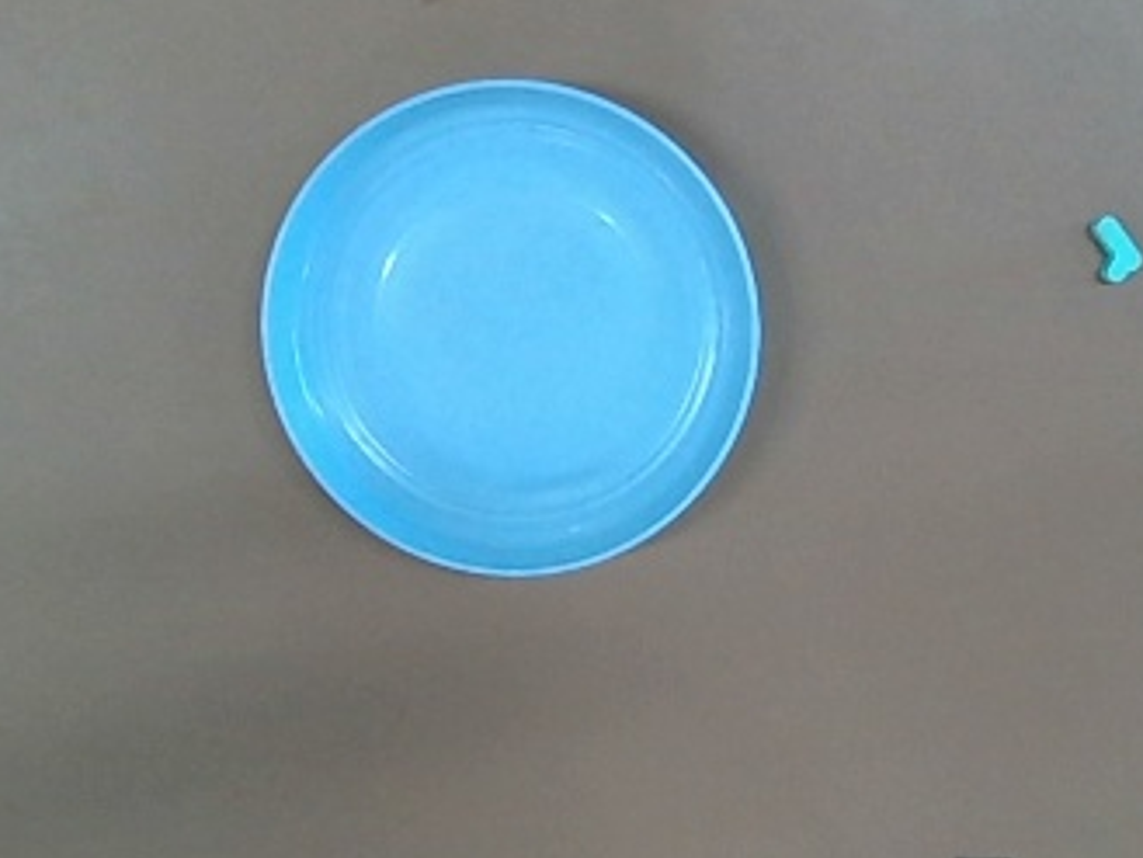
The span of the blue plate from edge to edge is 0.199 meters.
